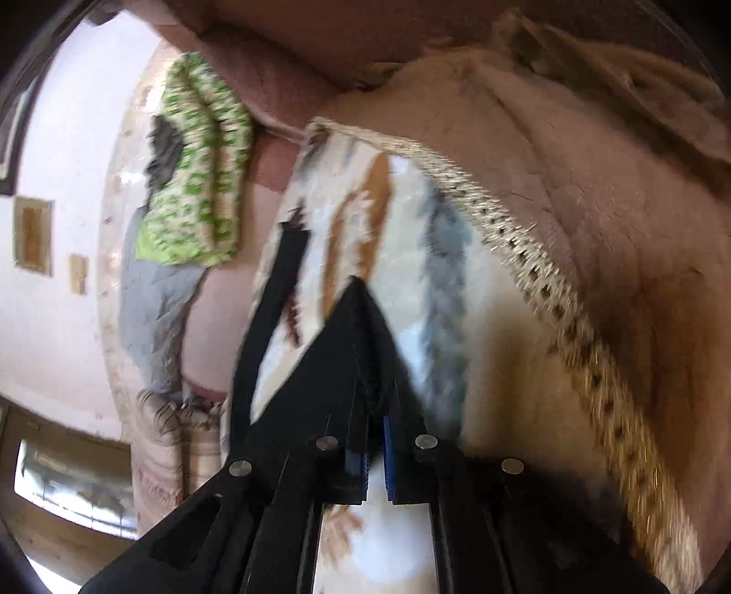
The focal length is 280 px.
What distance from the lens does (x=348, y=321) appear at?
0.161m

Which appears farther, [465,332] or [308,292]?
[308,292]

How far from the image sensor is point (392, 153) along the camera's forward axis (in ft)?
0.603

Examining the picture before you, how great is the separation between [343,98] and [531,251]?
1.465 ft

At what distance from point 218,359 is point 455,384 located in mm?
778

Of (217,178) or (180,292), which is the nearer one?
(217,178)

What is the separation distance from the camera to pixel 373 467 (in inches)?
5.19

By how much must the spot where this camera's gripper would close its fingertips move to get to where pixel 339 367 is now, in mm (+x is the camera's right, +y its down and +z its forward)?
(-20, -7, 27)

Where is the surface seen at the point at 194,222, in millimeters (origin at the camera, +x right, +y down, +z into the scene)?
(-335, -174, 433)

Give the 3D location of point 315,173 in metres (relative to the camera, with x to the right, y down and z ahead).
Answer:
(-0.079, -0.197, 0.353)

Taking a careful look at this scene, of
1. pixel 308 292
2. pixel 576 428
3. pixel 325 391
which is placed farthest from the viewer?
pixel 308 292

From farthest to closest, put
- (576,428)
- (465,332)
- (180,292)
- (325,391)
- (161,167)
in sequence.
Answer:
(180,292), (161,167), (325,391), (465,332), (576,428)

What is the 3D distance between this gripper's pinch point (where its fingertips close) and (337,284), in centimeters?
11.3

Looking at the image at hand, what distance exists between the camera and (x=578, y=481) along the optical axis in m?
0.052

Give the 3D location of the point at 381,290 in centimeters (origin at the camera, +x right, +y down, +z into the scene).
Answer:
(0.5, -1.5, 16.6)

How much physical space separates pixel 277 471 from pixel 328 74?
60.5 centimetres

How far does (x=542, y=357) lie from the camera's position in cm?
7.4

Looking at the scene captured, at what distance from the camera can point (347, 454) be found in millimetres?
73

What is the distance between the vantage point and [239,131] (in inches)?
16.45

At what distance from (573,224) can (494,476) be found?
0.077m

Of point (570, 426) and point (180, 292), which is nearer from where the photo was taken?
point (570, 426)

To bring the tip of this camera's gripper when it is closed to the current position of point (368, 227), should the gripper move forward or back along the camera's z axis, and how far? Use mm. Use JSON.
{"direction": "forward", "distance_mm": 67}

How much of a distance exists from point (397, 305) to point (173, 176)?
0.531 meters

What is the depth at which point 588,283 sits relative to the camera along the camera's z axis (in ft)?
0.205

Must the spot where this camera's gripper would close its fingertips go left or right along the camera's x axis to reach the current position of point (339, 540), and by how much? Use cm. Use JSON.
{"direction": "left", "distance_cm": 2.3}

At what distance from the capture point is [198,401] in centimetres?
81.7

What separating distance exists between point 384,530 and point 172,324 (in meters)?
0.755
